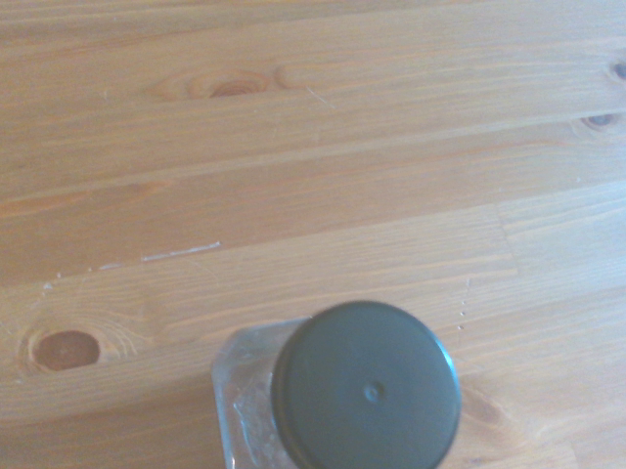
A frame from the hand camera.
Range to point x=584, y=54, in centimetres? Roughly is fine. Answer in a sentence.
From the viewpoint of this photo, point x=584, y=54 is 41cm away.

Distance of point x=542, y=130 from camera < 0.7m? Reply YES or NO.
YES.

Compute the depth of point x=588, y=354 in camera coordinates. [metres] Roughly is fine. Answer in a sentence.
From where the picture was taken, point x=588, y=354 is about 0.34m away.

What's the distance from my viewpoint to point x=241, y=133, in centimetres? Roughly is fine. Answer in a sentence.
Seen from the camera, point x=241, y=133 lies at a depth of 35cm.

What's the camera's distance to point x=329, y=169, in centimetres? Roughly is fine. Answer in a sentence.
Point x=329, y=169 lies at roughly 35cm from the camera.

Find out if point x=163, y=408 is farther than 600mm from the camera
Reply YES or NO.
NO.

